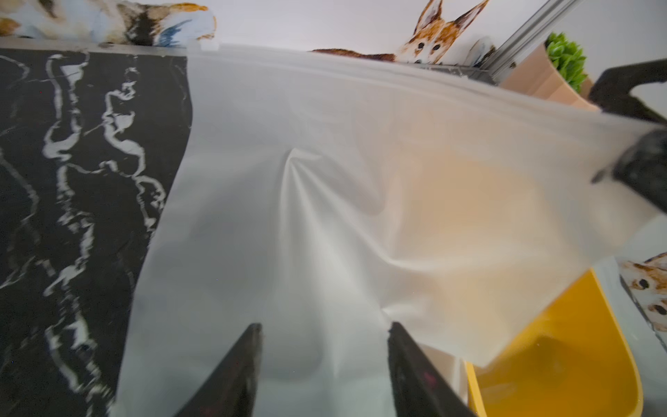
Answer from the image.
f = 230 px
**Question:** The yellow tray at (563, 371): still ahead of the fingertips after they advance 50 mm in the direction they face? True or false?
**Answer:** true

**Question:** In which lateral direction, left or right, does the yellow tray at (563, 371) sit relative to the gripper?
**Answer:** right

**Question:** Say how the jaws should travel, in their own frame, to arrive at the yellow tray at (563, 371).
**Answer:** right 288 mm, down 209 mm and forward 102 mm

